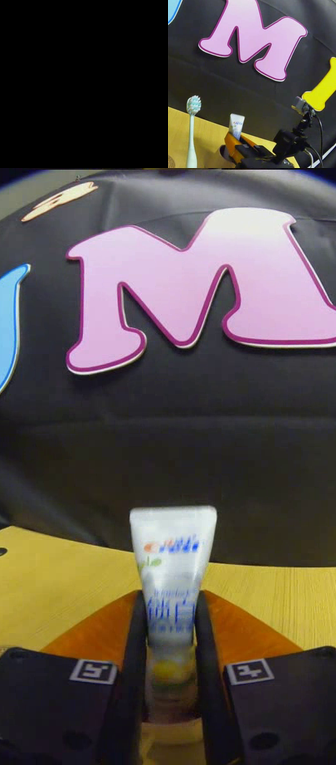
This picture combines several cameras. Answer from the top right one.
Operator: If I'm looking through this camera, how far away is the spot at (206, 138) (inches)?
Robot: About 18.8 inches.
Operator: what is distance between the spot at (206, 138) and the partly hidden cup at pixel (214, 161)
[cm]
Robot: 19.4 centimetres or so.
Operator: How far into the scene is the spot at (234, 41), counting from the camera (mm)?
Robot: Depth: 482 millimetres.
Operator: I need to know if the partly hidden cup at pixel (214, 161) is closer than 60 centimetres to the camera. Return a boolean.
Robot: true
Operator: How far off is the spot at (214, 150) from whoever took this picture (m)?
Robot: Around 0.431 metres.
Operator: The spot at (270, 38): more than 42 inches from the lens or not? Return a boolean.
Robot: false
